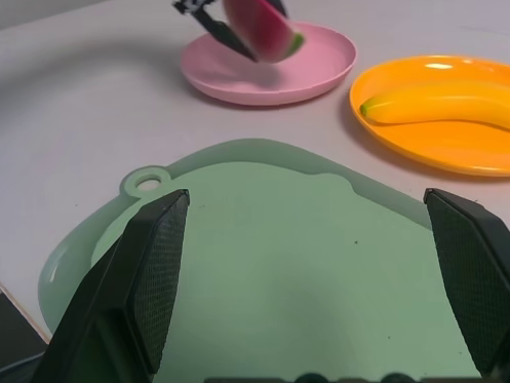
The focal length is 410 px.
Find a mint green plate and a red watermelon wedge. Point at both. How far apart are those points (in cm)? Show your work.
Mint green plate: at (310, 266), depth ≈ 22.9 cm
Red watermelon wedge: at (257, 23), depth ≈ 35.8 cm
Difference across the image ≈ 19.2 cm
Depth difference = 35.8 − 22.9 = 12.9 cm
Straight-line distance = √(difference across the image² + depth difference²) = √(19.2² + 12.9²) = 23.1 cm
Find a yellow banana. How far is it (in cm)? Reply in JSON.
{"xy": [497, 105], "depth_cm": 31.5}
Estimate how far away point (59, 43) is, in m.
0.504
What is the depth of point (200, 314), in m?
0.208
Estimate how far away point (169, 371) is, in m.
0.186
